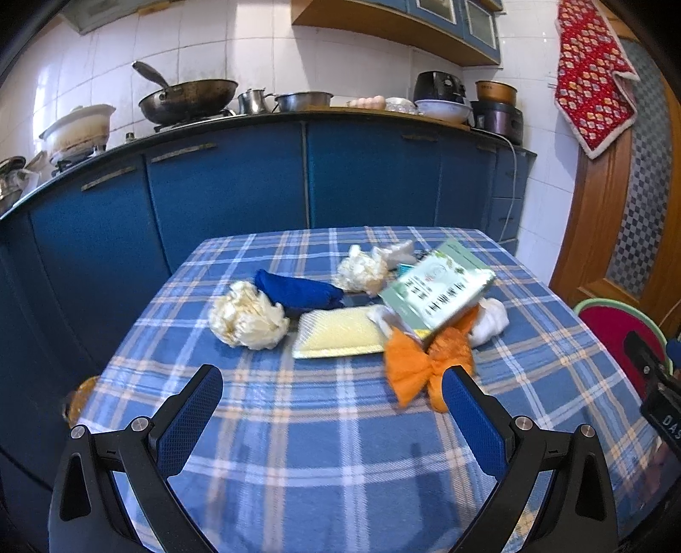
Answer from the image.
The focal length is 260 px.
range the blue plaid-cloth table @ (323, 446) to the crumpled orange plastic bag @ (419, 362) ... 8.8 centimeters
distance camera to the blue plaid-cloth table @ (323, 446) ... 15.0 centimeters
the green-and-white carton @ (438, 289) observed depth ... 19.7 centimeters
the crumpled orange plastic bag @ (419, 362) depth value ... 17.5 centimeters
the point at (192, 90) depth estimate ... 46.5 centimeters
